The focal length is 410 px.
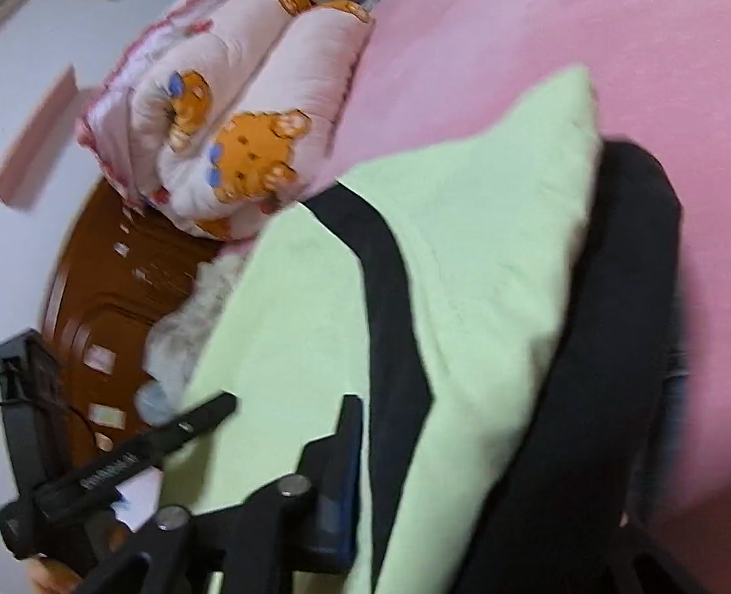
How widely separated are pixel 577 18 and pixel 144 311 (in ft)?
3.783

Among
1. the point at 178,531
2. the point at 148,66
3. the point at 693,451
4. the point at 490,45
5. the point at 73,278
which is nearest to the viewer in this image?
the point at 178,531

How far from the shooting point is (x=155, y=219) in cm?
108.1

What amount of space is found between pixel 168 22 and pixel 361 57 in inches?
19.91

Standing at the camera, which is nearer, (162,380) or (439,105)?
(439,105)

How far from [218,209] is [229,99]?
0.247 meters

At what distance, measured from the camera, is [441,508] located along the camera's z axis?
0.212 feet

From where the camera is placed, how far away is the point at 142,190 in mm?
952

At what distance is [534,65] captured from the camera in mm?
261

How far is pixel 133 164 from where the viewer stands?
869 millimetres

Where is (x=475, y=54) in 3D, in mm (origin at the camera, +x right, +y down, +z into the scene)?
(112, -255, 359)

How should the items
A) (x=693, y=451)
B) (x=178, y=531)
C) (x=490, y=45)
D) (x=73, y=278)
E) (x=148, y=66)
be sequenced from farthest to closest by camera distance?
1. (x=73, y=278)
2. (x=148, y=66)
3. (x=490, y=45)
4. (x=693, y=451)
5. (x=178, y=531)

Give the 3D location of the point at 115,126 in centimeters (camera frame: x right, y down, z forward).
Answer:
(-57.4, -38.7, 73.5)

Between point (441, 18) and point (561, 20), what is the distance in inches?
13.04

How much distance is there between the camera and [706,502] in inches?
3.30

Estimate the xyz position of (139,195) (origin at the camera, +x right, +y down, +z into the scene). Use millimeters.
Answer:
(-635, -282, 982)

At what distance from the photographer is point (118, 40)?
116.0 cm

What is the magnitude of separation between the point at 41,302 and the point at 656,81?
4.523 ft

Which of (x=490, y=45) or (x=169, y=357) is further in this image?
(x=169, y=357)

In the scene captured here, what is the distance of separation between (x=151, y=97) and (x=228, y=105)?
177 millimetres

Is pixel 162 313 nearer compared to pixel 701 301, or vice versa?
pixel 701 301

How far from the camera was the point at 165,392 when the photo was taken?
813mm

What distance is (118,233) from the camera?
3.365 ft
